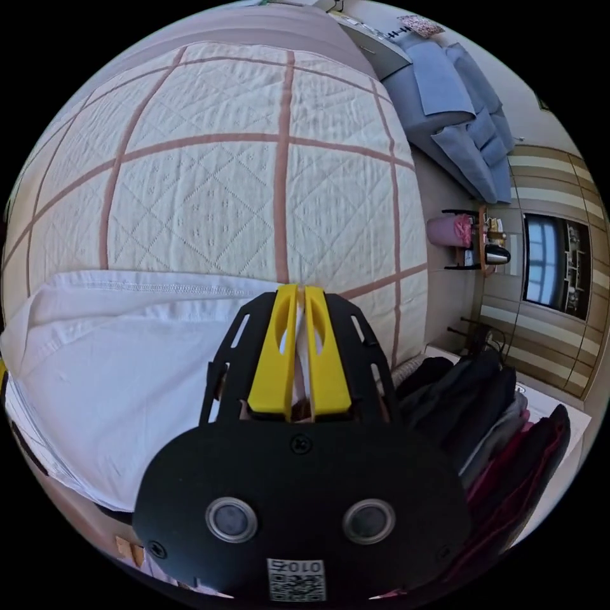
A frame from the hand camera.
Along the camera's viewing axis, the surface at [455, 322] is 184.2cm out.
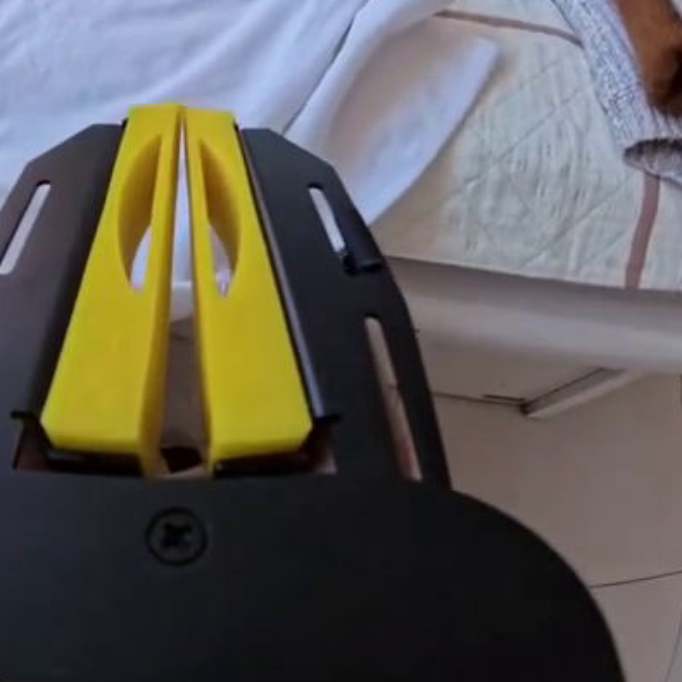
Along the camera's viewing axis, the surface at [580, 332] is 36.8cm out.
